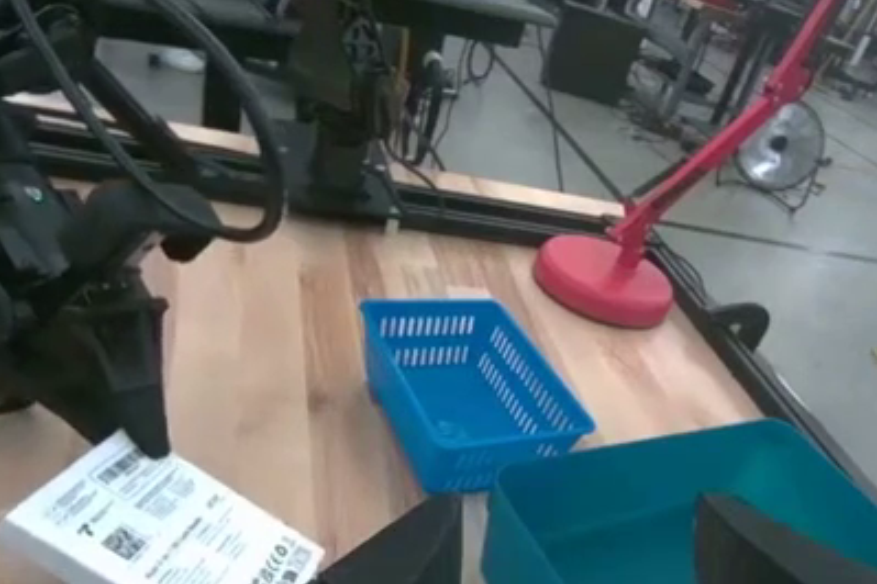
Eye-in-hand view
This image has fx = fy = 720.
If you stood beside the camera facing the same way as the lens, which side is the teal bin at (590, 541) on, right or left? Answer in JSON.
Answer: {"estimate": "right"}
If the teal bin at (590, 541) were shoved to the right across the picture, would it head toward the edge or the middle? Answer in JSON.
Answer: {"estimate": "the edge"}
